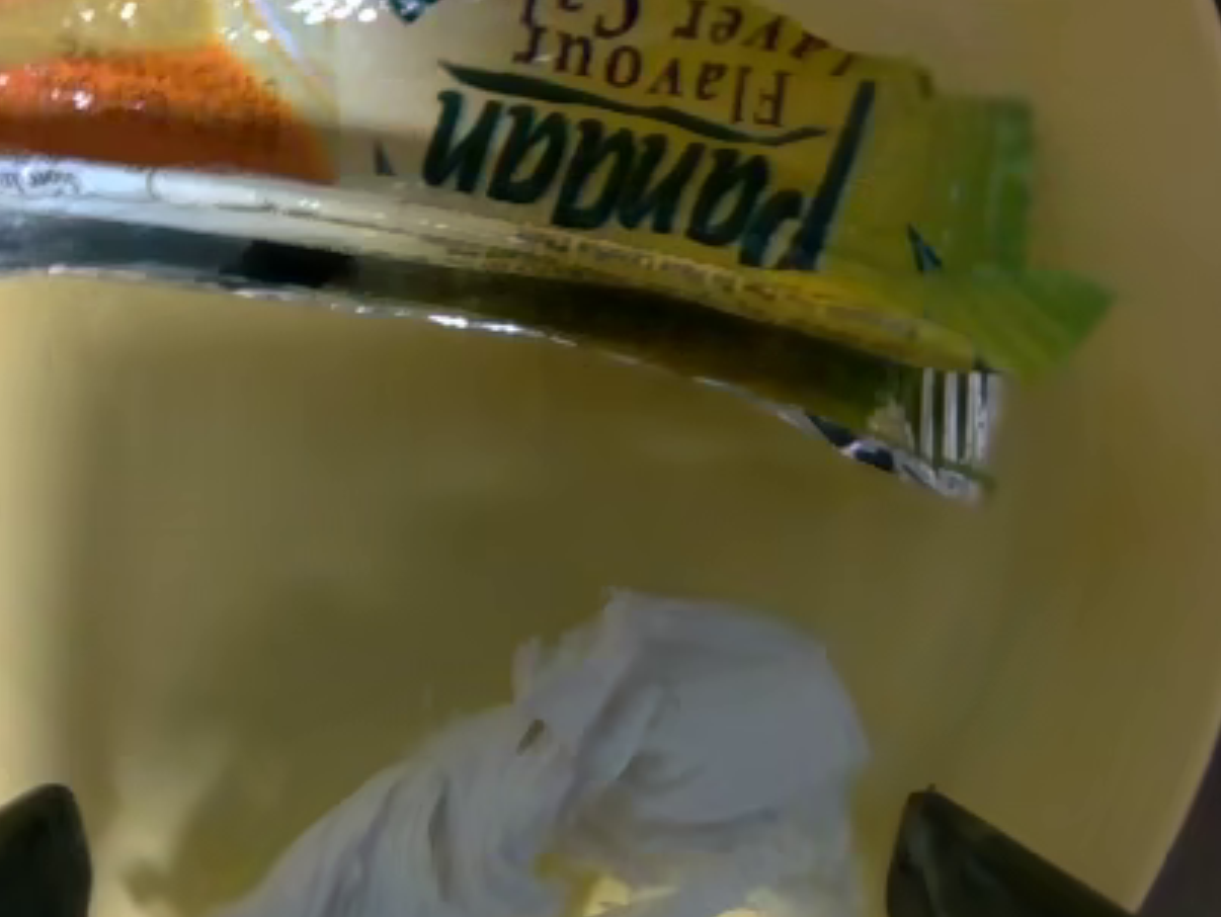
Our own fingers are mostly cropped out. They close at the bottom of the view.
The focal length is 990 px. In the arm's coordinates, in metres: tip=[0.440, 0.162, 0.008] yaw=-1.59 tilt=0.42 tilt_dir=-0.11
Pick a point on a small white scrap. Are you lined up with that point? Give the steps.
Small white scrap: pixel (657, 772)
Spot straight below the gripper: (474, 882)
Gap right in the picture ≈ 0.017 m
Gap up in the picture ≈ 0.011 m
Picture right, in the arm's axes = (cos(yaw), sin(yaw)) = (cos(-1.59), sin(-1.59)) = (-0.019, -1.000)
Picture up, in the arm's axes = (-sin(yaw), cos(yaw)) = (1.000, -0.019)
Move = gap right * picture right + gap up * picture up = 0.017 * (-0.019, -1.000) + 0.011 * (1.000, -0.019) = (0.011, -0.017) m
Goal = tip + move = (0.440, 0.162) + (0.011, -0.017) = (0.451, 0.145) m
Length of the move = sqrt(0.011^2 + (-0.017)^2) = 0.02025 m
Lined up (within 0.02 m)? 0.02025 >= 0.02, so no
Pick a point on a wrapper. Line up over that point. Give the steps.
Wrapper: pixel (590, 162)
Spot straight below the gripper: (474, 882)
Gap right in the picture ≈ 0.010 m
Gap up in the picture ≈ 0.068 m
Picture right, in the arm's axes = (cos(yaw), sin(yaw)) = (cos(-1.59), sin(-1.59)) = (-0.019, -1.000)
Picture up, in the arm's axes = (-sin(yaw), cos(yaw)) = (1.000, -0.019)
Move = gap right * picture right + gap up * picture up = 0.010 * (-0.019, -1.000) + 0.068 * (1.000, -0.019) = (0.068, -0.011) m
Goal = tip + move = (0.440, 0.162) + (0.068, -0.011) = (0.508, 0.151) m
Length of the move = sqrt(0.068^2 + (-0.011)^2) = 0.069 m
Lined up before moving (within 0.02 m)? 0.069 >= 0.02, so no
